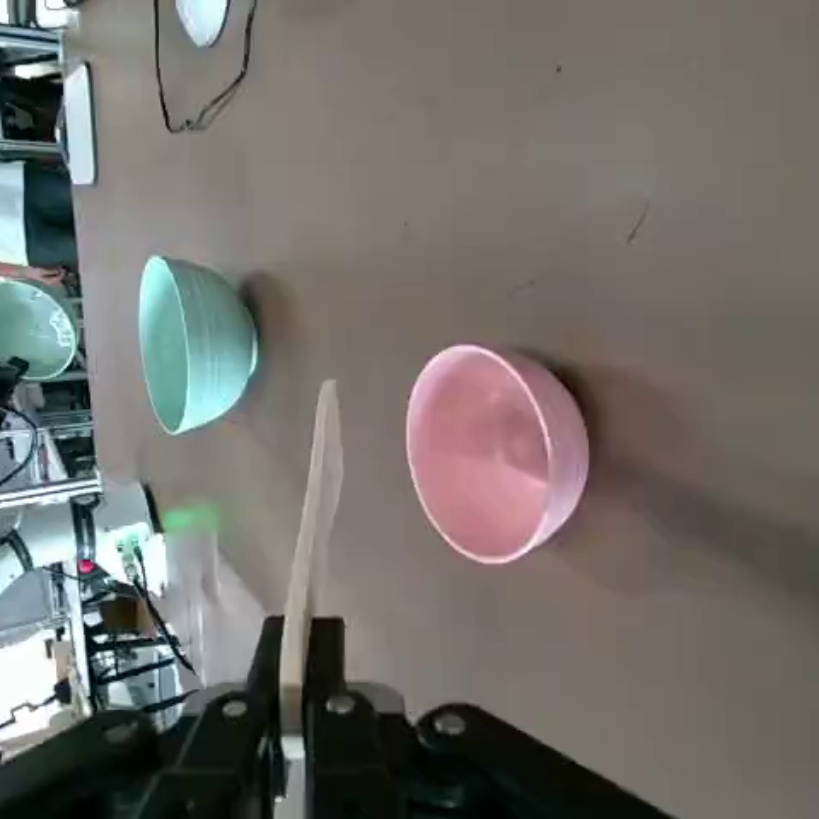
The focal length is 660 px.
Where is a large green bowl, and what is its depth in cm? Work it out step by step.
Location: (197, 331)
Edges: (192, 265), (205, 423)
Span in the image = sqrt((205 - 192)^2 + (423 - 265)^2) = 159 px
Real span: about 16.8 cm
Distance = focal length * real span / span in the image = 660 * 16.8 / 159 = 69.7 cm
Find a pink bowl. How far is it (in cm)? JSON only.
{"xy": [497, 430], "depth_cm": 40.5}
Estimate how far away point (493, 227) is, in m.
0.405
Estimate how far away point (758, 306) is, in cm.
27.6
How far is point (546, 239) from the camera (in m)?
0.370
